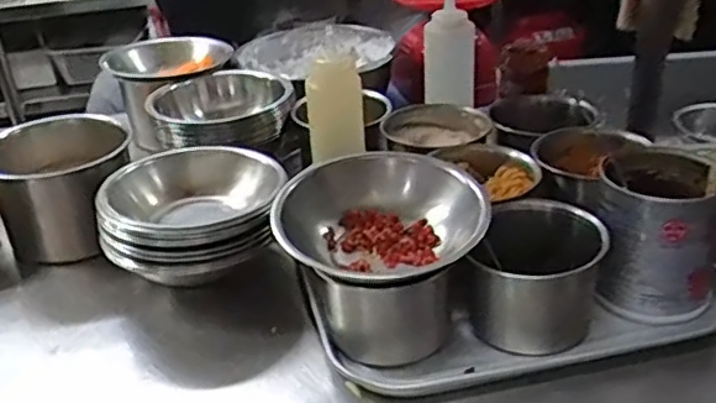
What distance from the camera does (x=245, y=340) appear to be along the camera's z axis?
2.065 feet

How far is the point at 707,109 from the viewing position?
1.183 m

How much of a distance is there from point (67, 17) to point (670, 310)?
1.872 metres

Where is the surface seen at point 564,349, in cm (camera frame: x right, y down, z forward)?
(16.6, 11.8, 57.3)

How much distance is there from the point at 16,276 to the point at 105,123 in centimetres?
19.2

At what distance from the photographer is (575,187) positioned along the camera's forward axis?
662mm

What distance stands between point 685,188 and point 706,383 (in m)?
0.174

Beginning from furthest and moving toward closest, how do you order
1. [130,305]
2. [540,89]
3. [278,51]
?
[278,51]
[540,89]
[130,305]

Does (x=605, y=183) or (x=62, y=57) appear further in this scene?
(x=62, y=57)

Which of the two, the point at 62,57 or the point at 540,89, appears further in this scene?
the point at 62,57

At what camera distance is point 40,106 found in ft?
6.807

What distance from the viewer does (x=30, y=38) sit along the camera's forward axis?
2.044 m

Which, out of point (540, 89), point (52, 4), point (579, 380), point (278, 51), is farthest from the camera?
point (52, 4)

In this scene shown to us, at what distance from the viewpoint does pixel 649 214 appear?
0.548 metres

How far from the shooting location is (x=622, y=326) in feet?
1.928

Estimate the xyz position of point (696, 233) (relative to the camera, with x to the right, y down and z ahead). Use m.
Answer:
(0.260, 0.024, 0.549)

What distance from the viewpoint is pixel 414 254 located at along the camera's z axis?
581 mm

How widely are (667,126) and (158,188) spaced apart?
89.6 cm

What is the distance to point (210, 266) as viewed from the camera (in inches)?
25.57

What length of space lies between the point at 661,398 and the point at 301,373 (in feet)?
0.892

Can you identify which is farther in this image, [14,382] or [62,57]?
[62,57]

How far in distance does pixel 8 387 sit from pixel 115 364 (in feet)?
0.282

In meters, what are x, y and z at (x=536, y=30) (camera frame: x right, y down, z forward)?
(0.507, -0.486, 2.034)
